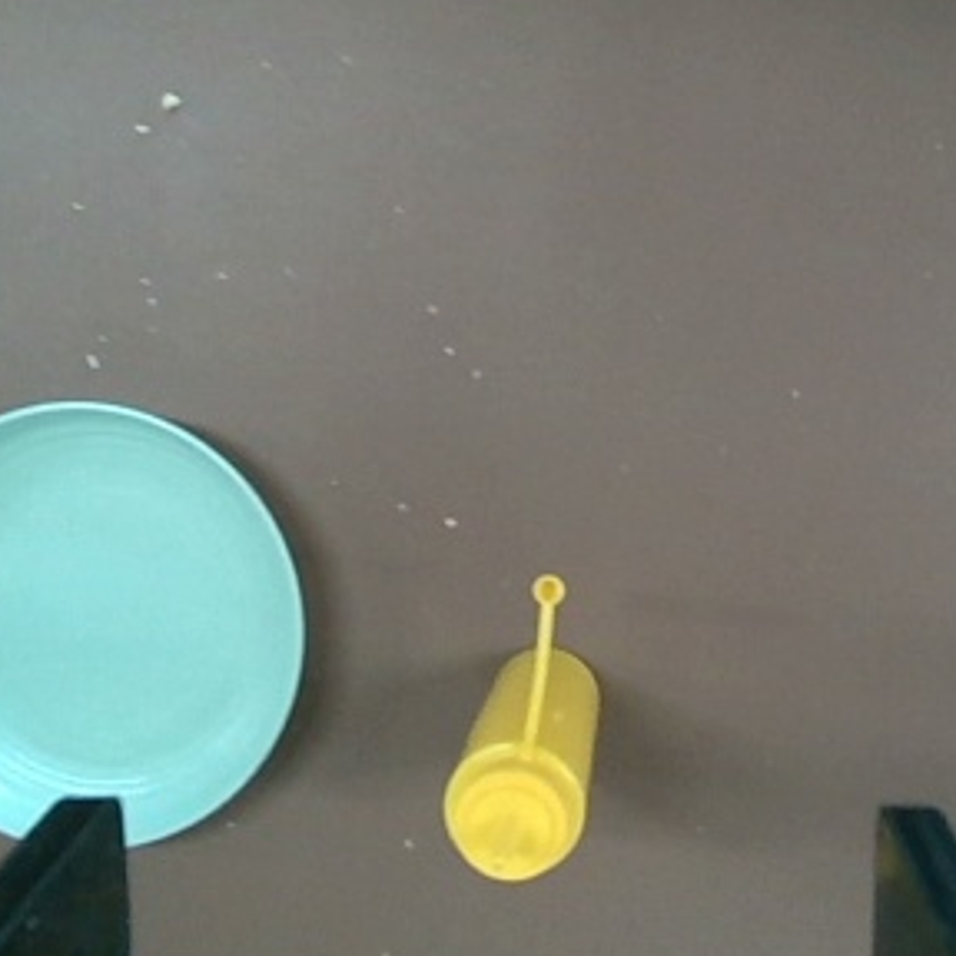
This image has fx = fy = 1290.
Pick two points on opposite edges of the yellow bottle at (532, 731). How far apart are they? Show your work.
Actual span ~ 4.5 cm
Endpoints: (484, 710), (593, 757)
Span in the image = sqrt((593 - 484)**2 + (757 - 710)**2) = 119 px
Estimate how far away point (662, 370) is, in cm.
57.3
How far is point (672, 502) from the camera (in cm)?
57.4
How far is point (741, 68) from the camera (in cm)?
56.8
